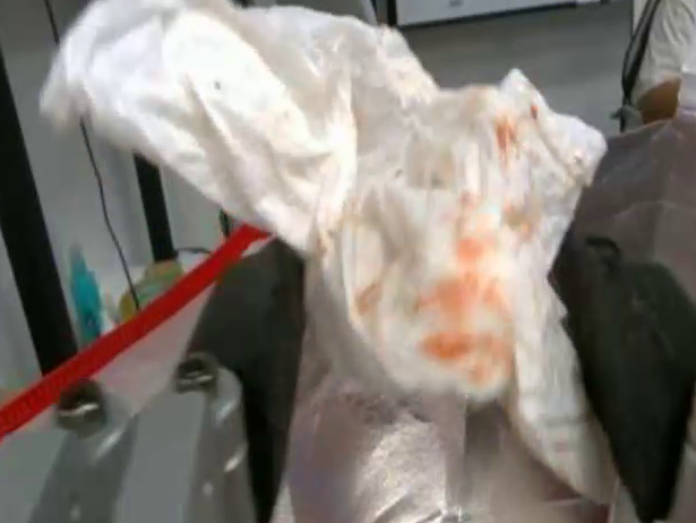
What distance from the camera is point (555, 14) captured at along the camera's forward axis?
2636 millimetres

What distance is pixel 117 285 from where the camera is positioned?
122.3 centimetres

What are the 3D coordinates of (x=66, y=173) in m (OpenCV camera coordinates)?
(-0.537, -0.126, 1.091)

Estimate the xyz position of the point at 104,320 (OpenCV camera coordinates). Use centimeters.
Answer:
(-43.8, 8.1, 102.7)

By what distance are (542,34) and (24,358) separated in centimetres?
248.1

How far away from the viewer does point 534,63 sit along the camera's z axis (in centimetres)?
271.9

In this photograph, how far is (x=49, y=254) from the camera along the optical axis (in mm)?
848

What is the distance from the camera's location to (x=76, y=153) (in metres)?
1.13

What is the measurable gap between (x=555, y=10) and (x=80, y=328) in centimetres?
235.4

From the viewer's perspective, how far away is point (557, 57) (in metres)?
2.71

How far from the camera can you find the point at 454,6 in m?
2.49

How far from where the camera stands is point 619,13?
264.9 cm

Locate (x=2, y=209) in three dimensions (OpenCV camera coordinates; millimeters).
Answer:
(-475, -53, 792)

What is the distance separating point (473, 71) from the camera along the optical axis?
2706mm

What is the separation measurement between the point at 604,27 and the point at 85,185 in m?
2.48
